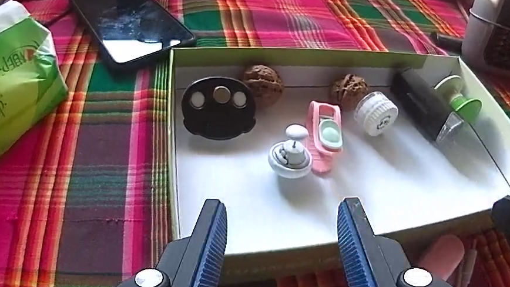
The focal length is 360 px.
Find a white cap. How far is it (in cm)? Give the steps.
Location: (376, 116)
Edge pixels: (360, 128), (389, 99)
Size in pixels = √((389 − 360)² + (128 − 99)²) = 41 px
Physical size ≈ 2.8 cm
Depth = focal length × physical size / size in pixels = 360 × 2.8 / 41 = 24.6 cm
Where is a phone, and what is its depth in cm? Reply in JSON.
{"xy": [132, 23], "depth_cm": 29.4}
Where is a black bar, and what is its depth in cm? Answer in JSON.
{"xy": [423, 105], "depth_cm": 25.4}
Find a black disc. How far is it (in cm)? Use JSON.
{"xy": [217, 105], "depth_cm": 22.1}
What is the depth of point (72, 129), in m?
0.211
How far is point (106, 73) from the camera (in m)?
0.254
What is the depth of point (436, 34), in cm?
38.4
